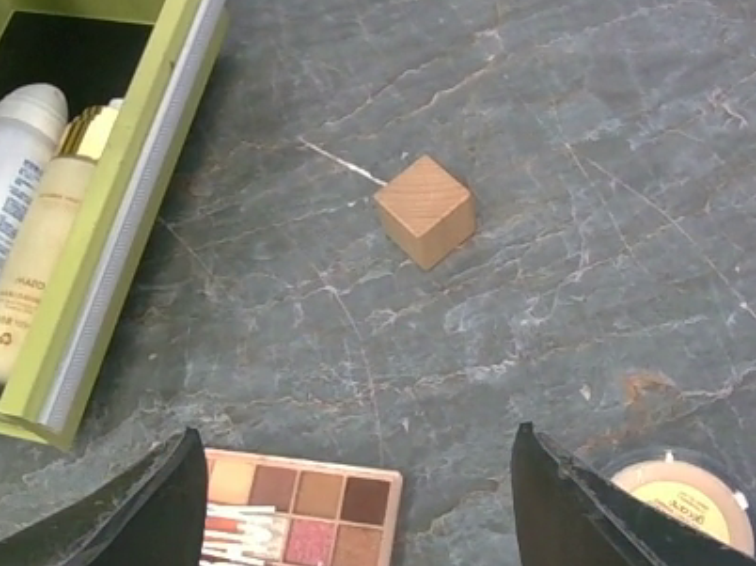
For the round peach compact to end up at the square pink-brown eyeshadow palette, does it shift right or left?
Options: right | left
left
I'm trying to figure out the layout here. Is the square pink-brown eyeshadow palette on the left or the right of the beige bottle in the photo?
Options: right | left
right
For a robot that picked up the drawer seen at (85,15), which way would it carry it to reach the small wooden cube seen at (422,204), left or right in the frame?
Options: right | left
right
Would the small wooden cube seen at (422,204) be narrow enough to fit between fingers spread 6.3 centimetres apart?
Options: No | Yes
Yes
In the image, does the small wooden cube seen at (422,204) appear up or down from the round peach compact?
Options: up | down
up
